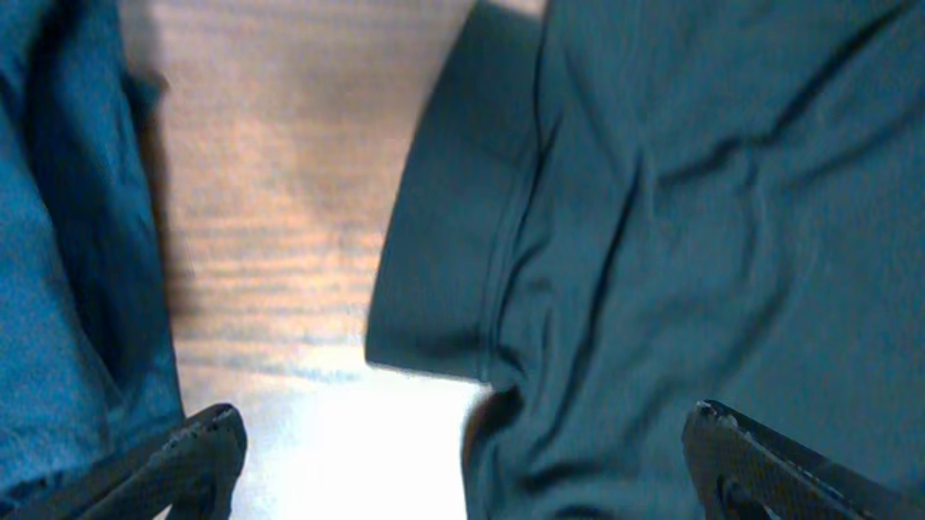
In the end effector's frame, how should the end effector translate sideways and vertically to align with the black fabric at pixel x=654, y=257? It's 11.0cm to the right and 4.7cm down.
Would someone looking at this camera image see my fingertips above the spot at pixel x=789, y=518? Yes.
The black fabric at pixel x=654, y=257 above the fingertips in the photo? Yes.
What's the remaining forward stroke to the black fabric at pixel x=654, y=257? 17.7cm along the approach axis.
